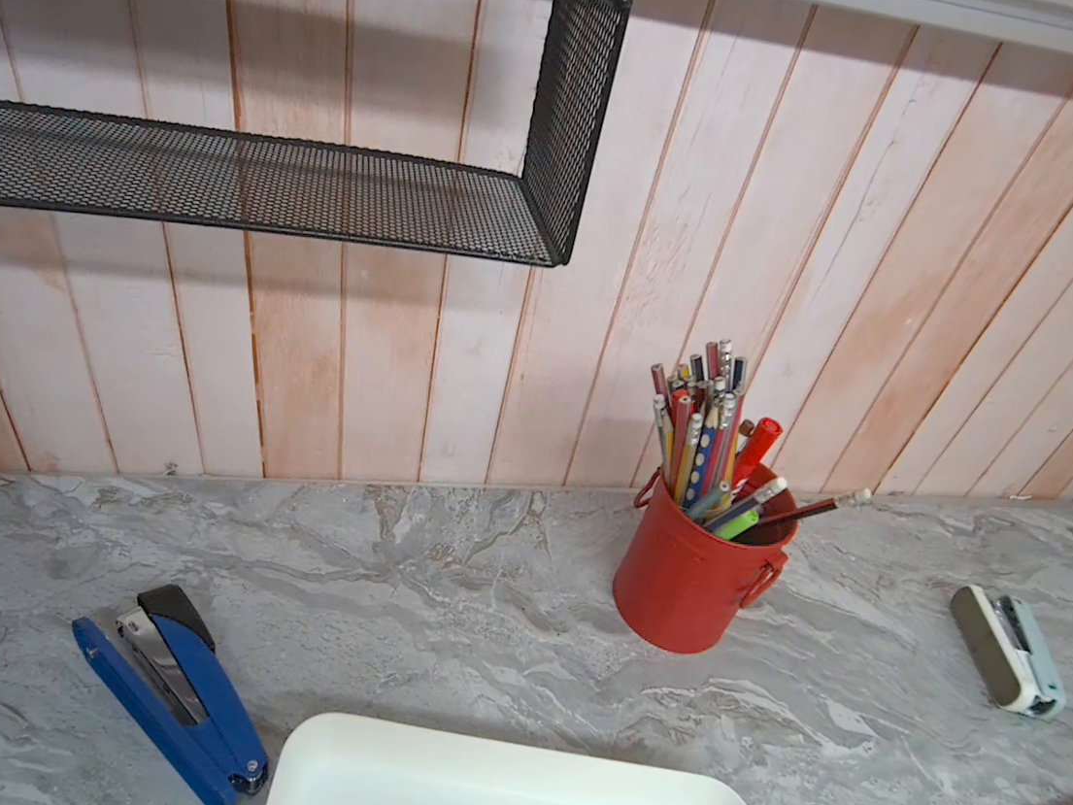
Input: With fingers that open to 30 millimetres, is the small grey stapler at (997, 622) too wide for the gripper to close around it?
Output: Yep.
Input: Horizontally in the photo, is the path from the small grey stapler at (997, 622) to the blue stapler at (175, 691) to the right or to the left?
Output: Left.
